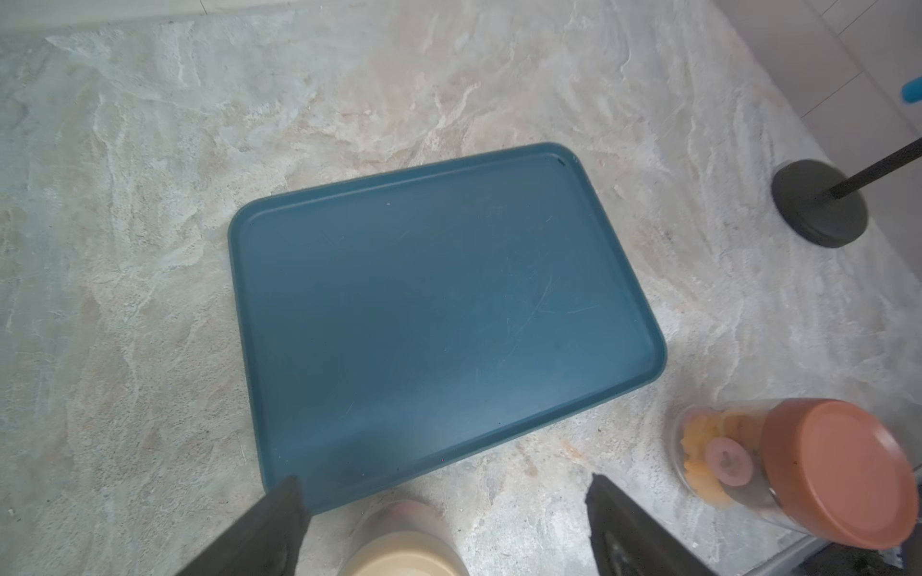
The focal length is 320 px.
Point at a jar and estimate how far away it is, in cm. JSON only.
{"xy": [808, 461], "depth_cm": 20.9}
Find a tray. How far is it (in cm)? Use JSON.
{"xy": [443, 308], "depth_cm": 30.2}
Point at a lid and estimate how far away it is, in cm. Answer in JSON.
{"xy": [401, 553], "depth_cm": 15.6}
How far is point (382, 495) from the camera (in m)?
0.257
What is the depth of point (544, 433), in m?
0.288
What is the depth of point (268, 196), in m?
0.308
